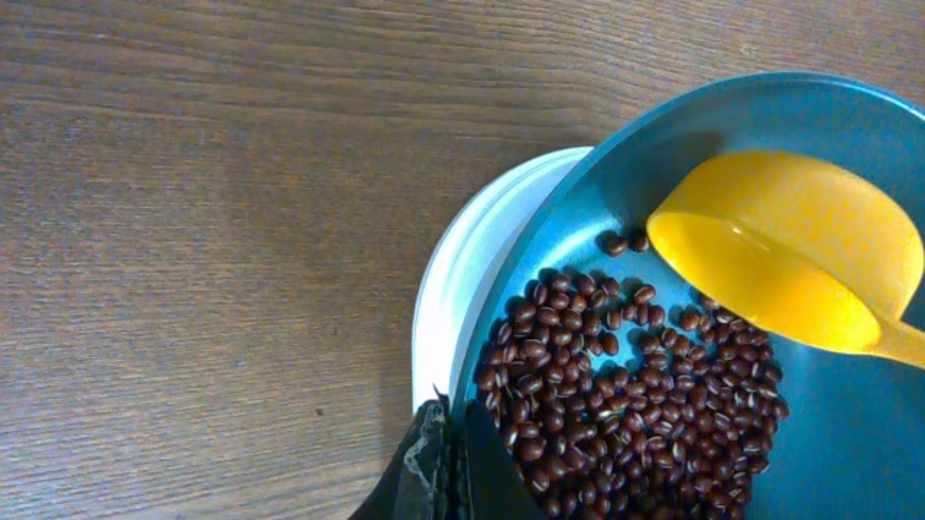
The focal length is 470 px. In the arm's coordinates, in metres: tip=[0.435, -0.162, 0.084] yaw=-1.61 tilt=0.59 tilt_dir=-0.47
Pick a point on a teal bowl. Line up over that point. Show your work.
Teal bowl: pixel (846, 474)
Where the gripper would land: (396, 364)
Gap right in the picture ≈ 0.146 m
Gap up in the picture ≈ -0.033 m
Picture right, in the arm's axes = (cos(yaw), sin(yaw)) = (cos(-1.61), sin(-1.61)) = (-0.039, -0.999)
Picture up, in the arm's axes = (-sin(yaw), cos(yaw)) = (0.999, -0.039)
Move = gap right · picture right + gap up · picture up = 0.146 · (-0.039, -0.999) + (-0.033) · (0.999, -0.039) = (-0.039, -0.145) m
New position = tip + move = (0.435, -0.162) + (-0.039, -0.145) = (0.396, -0.307) m
Distance to move = √((-0.039)² + (-0.145)²) = 0.150 m
Lined up already (within 0.02 m)? 0.150 ≥ 0.02, so no
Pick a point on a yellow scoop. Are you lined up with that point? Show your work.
Yellow scoop: pixel (778, 231)
Where the gripper would land: (396, 364)
Gap right in the picture ≈ 0.073 m
Gap up in the picture ≈ 0.042 m
Picture right, in the arm's axes = (cos(yaw), sin(yaw)) = (cos(-1.61), sin(-1.61)) = (-0.039, -0.999)
Picture up, in the arm's axes = (-sin(yaw), cos(yaw)) = (0.999, -0.039)
Move = gap right · picture right + gap up · picture up = 0.073 · (-0.039, -0.999) + 0.042 · (0.999, -0.039) = (0.039, -0.075) m
New position = tip + move = (0.435, -0.162) + (0.039, -0.075) = (0.474, -0.237) m
Distance to move = √(0.039² + (-0.075)²) = 0.085 m
Lined up (within 0.02 m)? 0.085 ≥ 0.02, so no
